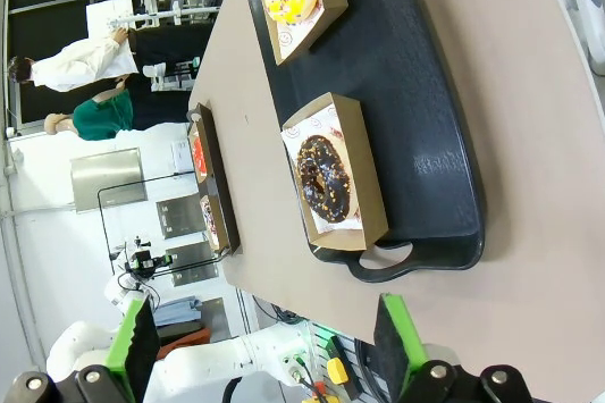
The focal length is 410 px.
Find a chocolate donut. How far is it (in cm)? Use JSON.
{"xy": [321, 171], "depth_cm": 41.1}
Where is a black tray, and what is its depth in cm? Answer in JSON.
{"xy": [375, 57], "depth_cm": 33.7}
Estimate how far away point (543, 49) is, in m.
0.184
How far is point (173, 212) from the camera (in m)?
4.451
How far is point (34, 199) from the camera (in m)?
3.943
